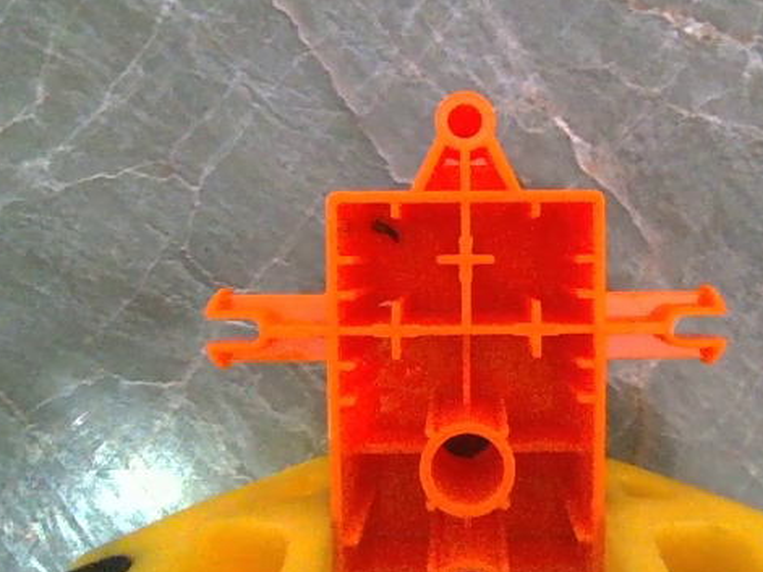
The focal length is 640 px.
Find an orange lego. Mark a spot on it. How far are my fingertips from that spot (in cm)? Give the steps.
Where the fingertips would meet: at (475, 488), depth ~ 9.3 cm
Orange lego: at (468, 324), depth ~ 7.4 cm
Forward = object depth - fingertip depth = 7.4 - 9.3 = -1.9 cm
Right of the fingertips ~ -0.1 cm
Down from the fingertips ~ -2.7 cm
Distance = sqrt(forward**2 + right**2 + down**2) = sqrt((-1.9)**2 + (-0.1)**2 + (-2.7)**2) = 3.3 cm
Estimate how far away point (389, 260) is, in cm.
8.6
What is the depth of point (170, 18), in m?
0.095
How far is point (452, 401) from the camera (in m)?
0.081
